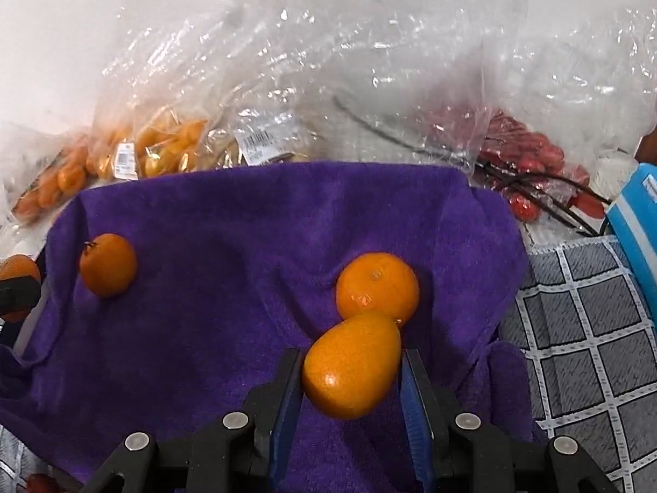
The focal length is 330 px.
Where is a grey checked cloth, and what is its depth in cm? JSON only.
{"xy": [587, 338], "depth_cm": 15.2}
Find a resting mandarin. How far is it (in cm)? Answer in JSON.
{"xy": [107, 264], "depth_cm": 17.0}
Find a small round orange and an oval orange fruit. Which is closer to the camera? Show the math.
Small round orange: pixel (377, 287), depth: about 15.0 cm
Oval orange fruit: pixel (352, 376), depth: about 9.9 cm
Depths: 9.9 < 15.0
Answer: oval orange fruit
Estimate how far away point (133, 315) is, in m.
0.178
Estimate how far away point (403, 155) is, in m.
0.222
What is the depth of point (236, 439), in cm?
6.9
